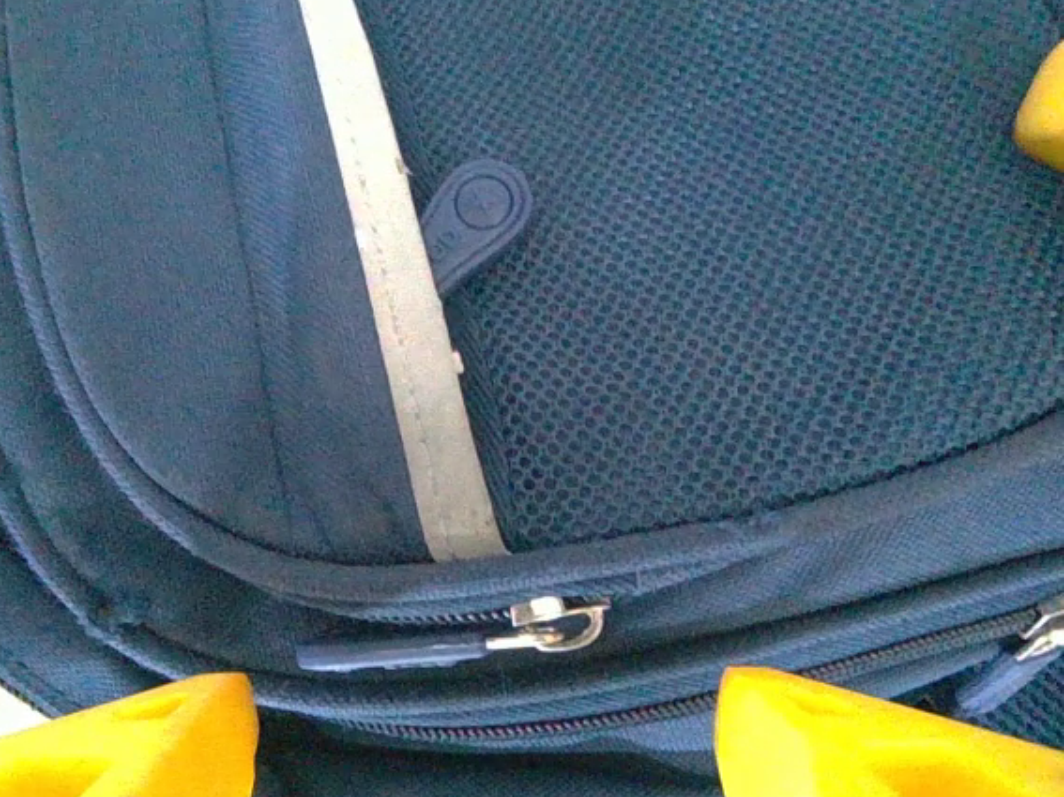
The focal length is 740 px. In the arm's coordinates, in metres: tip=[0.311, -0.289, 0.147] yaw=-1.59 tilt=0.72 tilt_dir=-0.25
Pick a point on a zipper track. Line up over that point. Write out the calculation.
Zipper track: pixel (999, 627)
Where the gripper would land: (456, 697)
Error right in the picture ≈ 0.090 m
Error up in the picture ≈ 0.010 m
Picture right, in the arm's axes = (cos(yaw), sin(yaw)) = (cos(-1.59), sin(-1.59)) = (-0.019, -1.000)
Picture up, in the arm's axes = (-sin(yaw), cos(yaw)) = (1.000, -0.019)
Move = error right × picture right + error up × picture up = 0.090 × (-0.019, -1.000) + 0.010 × (1.000, -0.019) = (0.008, -0.090) m
Goal = tip + move = (0.311, -0.289) + (0.008, -0.090) = (0.319, -0.379) m
Length of the move = √(0.008² + (-0.090)²) = 0.090 m
Already lined up (within 0.02 m)? 0.090 ≥ 0.02, so no
